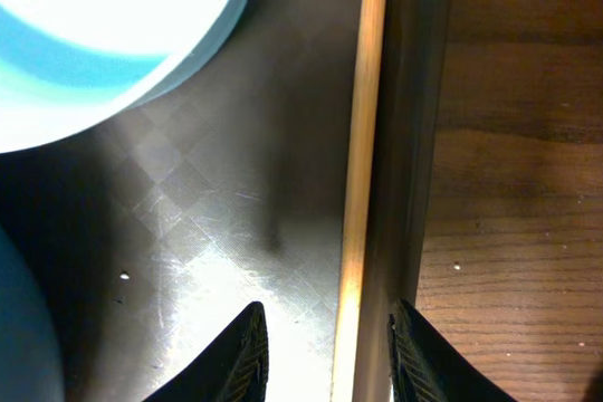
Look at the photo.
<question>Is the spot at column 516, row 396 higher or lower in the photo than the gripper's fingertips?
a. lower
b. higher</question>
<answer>a</answer>
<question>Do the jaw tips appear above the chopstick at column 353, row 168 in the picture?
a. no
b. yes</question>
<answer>a</answer>
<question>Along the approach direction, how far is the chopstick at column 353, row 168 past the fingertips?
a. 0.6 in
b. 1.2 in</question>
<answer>b</answer>
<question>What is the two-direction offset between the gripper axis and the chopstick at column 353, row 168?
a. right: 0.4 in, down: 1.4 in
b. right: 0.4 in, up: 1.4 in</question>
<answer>b</answer>
